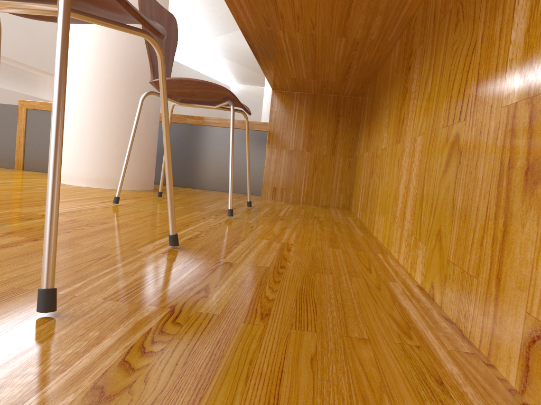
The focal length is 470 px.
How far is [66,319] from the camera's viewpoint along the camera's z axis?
0.45 meters

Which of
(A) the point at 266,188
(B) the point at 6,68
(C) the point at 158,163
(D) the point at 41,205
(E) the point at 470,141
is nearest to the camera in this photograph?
(E) the point at 470,141

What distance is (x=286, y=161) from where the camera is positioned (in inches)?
92.8

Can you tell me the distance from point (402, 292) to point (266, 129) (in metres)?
1.99

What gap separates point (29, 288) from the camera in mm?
532

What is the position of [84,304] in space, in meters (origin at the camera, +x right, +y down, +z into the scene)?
(-0.20, 0.11, 0.50)

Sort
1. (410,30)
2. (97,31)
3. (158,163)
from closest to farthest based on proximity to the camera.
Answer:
(410,30) < (97,31) < (158,163)

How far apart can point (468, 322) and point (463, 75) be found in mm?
338

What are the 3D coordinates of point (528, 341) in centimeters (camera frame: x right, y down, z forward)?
(21, 11, 38)

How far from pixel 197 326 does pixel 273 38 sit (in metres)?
1.13

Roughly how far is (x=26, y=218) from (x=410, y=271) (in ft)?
2.65

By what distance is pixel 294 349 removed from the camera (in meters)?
0.43

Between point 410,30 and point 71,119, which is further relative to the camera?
point 71,119

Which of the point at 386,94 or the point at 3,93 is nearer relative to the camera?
the point at 386,94

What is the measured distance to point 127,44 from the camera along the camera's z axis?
2.00m

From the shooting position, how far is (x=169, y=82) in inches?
56.5

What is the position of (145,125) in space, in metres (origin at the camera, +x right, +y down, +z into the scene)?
(-0.56, -0.35, 2.11)

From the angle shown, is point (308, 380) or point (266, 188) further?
point (266, 188)

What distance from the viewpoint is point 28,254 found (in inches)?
27.4

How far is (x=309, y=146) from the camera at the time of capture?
2340mm

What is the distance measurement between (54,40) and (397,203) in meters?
4.54

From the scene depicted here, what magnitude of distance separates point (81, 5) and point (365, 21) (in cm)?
74

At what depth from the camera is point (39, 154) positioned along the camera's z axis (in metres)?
2.74
